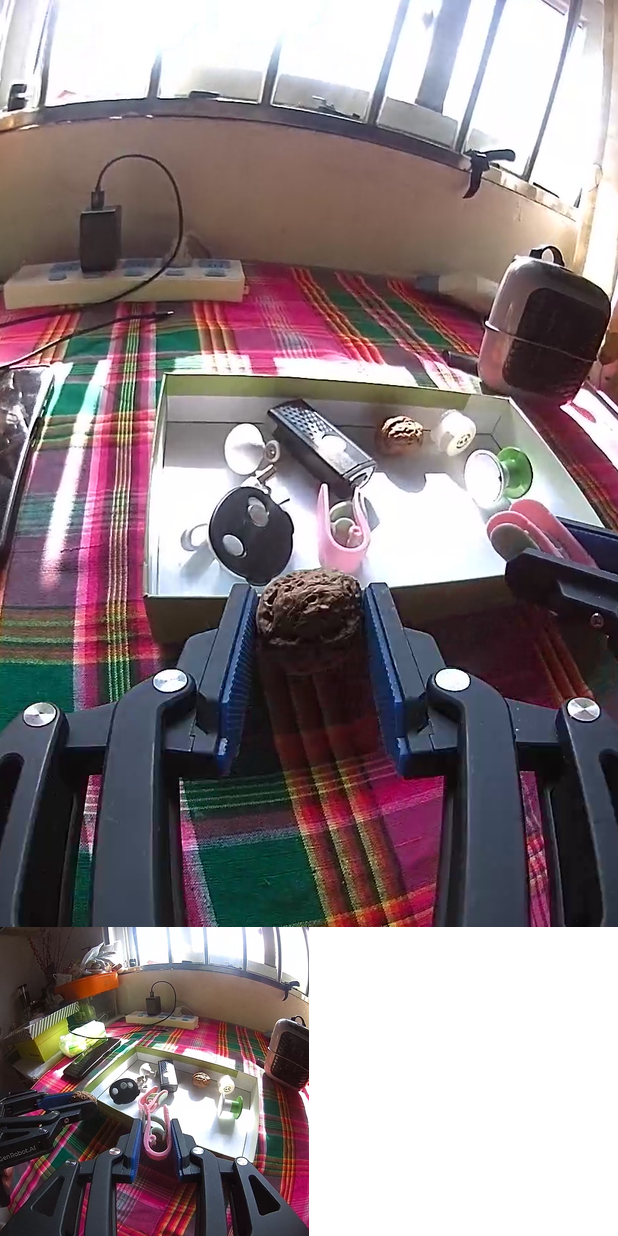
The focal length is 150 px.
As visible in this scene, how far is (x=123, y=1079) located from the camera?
0.229 metres

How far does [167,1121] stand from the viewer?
0.116m

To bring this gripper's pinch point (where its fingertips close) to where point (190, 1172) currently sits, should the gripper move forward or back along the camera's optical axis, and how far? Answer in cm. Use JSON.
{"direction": "back", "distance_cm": 6.3}

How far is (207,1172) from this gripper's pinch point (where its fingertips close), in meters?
0.074

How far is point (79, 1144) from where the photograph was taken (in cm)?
17.8

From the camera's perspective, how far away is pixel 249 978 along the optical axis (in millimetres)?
331

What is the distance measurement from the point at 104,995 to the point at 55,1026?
251 mm

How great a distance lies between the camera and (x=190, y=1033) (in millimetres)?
402

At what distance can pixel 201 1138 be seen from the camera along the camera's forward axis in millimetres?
173

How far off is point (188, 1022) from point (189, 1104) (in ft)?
0.978

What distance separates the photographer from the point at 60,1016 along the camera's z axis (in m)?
0.359

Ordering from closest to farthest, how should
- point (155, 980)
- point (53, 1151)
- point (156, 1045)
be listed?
1. point (53, 1151)
2. point (156, 1045)
3. point (155, 980)

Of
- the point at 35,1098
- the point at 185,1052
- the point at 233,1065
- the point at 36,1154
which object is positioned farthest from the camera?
the point at 185,1052

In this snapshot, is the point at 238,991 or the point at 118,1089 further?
the point at 238,991

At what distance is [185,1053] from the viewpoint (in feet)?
1.052

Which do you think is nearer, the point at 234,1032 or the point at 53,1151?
the point at 53,1151

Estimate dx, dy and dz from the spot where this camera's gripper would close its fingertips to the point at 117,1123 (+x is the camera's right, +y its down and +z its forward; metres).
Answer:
(-0.054, 0.020, 0.072)

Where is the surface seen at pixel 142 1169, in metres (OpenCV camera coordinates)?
(-0.015, 0.104, 0.150)

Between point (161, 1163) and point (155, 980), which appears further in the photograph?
point (155, 980)

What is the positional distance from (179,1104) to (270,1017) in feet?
1.638

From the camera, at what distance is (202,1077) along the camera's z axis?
0.223m

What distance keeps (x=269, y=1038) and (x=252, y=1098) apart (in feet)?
1.108

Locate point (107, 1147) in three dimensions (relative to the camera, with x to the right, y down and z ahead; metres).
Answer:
(-0.063, 0.087, 0.174)

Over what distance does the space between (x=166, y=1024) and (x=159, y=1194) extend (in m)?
0.447

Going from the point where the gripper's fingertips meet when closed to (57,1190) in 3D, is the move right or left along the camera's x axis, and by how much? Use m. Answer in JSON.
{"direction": "left", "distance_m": 0.050}

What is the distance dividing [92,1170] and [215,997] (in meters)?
0.580

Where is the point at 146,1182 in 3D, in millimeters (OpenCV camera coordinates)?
(-9, 115, 138)
